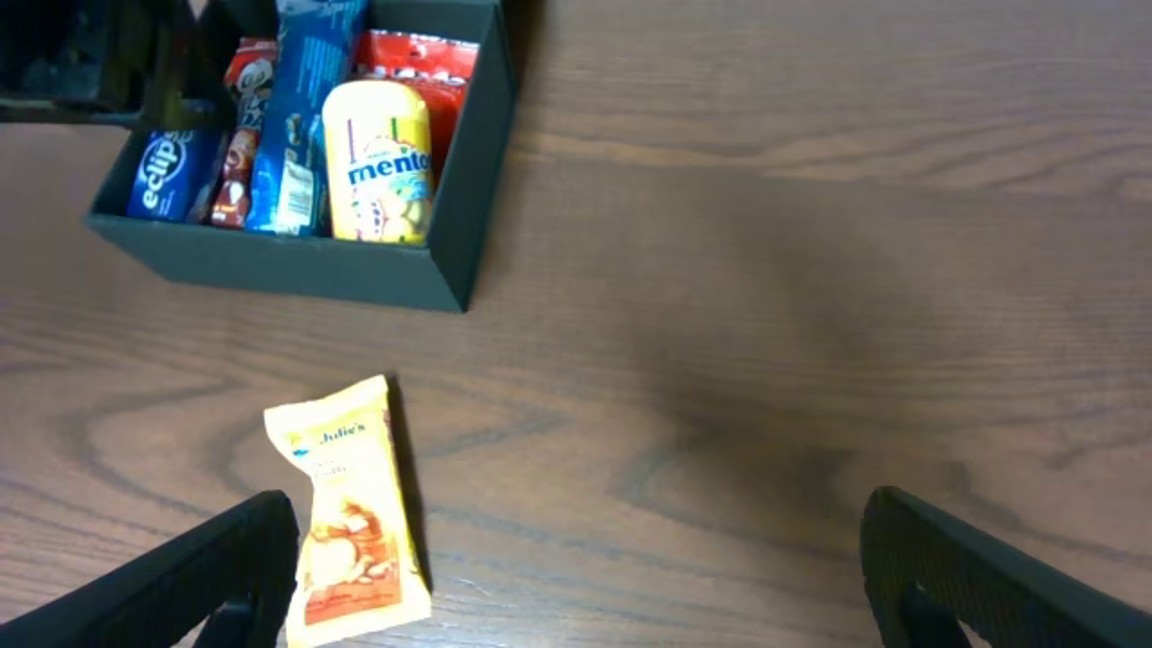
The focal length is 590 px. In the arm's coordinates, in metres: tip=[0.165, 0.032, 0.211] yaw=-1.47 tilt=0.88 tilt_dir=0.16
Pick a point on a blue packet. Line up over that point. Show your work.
Blue packet: at (182, 159)
Where the gripper would land: (602, 580)
Error right in the image ≈ -0.232 m
Error up in the image ≈ 0.214 m
Image right, in the arm's axes = (cos(yaw), sin(yaw)) = (cos(-1.47), sin(-1.47)) = (0.101, -0.995)
Image up, in the arm's axes = (-sin(yaw), cos(yaw)) = (0.995, 0.101)
Move = error right × image right + error up × image up = -0.232 × (0.101, -0.995) + 0.214 × (0.995, 0.101) = (0.189, 0.252) m
Target = tip + move = (0.165, 0.032) + (0.189, 0.252) = (0.354, 0.284) m
Length of the move = √(0.189² + 0.252²) = 0.315 m
Already lined up (within 0.02 m)? 0.315 ≥ 0.02, so no
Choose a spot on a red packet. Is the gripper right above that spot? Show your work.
Red packet: at (425, 62)
Where the gripper would land: (602, 580)
Error right in the image ≈ -0.109 m
Error up in the image ≈ 0.310 m
Image right, in the arm's axes = (cos(yaw), sin(yaw)) = (cos(-1.47), sin(-1.47)) = (0.101, -0.995)
Image up, in the arm's axes = (-sin(yaw), cos(yaw)) = (0.995, 0.101)
Move = error right × image right + error up × image up = -0.109 × (0.101, -0.995) + 0.310 × (0.995, 0.101) = (0.297, 0.140) m
Target = tip + move = (0.165, 0.032) + (0.297, 0.140) = (0.462, 0.172) m
Length of the move = √(0.297² + 0.140²) = 0.328 m
Lined up (within 0.02 m)? 0.328 ≥ 0.02, so no
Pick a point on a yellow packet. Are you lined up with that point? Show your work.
Yellow packet: at (362, 593)
Where the gripper would land: (602, 580)
Error right in the image ≈ -0.114 m
Error up in the image ≈ -0.007 m
Image right, in the arm's axes = (cos(yaw), sin(yaw)) = (cos(-1.47), sin(-1.47)) = (0.101, -0.995)
Image up, in the arm's axes = (-sin(yaw), cos(yaw)) = (0.995, 0.101)
Move = error right × image right + error up × image up = -0.114 × (0.101, -0.995) + (-0.007) × (0.995, 0.101) = (-0.018, 0.113) m
Target = tip + move = (0.165, 0.032) + (-0.018, 0.113) = (0.147, 0.145) m
Length of the move = √((-0.018)² + 0.113²) = 0.114 m
Lined up (within 0.02 m)? 0.114 ≥ 0.02, so no
